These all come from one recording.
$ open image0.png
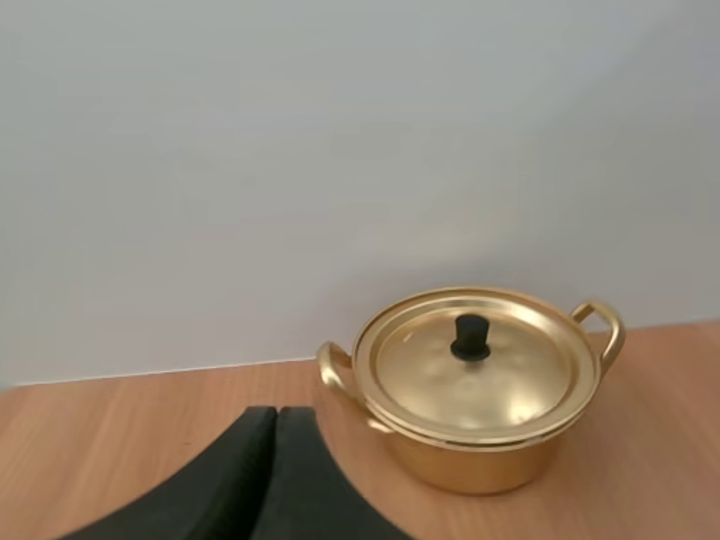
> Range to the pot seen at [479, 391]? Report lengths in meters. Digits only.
0.364
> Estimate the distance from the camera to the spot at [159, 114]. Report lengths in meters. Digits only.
0.390
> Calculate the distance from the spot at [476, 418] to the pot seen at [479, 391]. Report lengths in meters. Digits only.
0.022
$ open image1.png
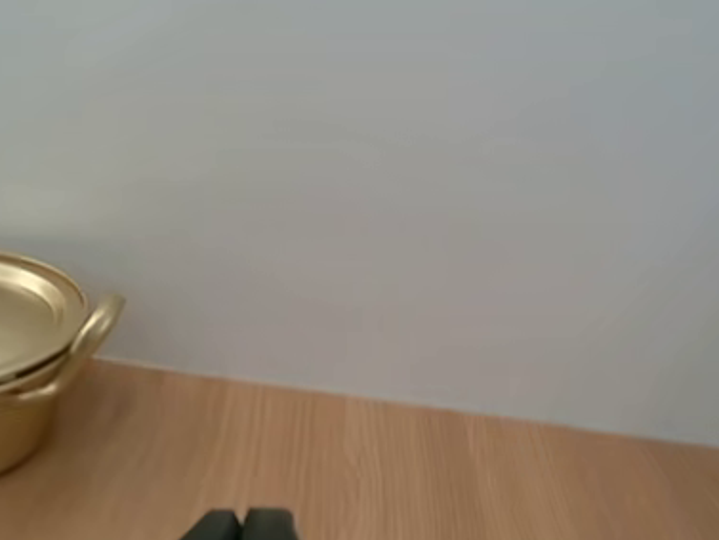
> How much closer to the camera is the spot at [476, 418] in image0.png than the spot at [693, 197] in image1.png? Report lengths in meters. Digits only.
0.120
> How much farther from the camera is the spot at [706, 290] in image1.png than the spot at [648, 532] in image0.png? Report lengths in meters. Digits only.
0.139
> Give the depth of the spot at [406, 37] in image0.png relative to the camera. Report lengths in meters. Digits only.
0.380
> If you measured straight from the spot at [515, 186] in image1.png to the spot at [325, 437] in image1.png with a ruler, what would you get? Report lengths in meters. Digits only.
0.197
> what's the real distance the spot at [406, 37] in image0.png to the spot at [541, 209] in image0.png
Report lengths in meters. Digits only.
0.177
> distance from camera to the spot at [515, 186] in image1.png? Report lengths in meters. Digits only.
0.464
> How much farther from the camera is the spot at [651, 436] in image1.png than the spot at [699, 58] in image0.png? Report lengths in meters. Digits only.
0.126
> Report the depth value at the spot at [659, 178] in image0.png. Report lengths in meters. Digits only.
0.451
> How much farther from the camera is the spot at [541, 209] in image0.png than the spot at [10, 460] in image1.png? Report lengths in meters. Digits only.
0.079
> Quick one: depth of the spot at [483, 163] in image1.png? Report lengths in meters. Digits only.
0.459
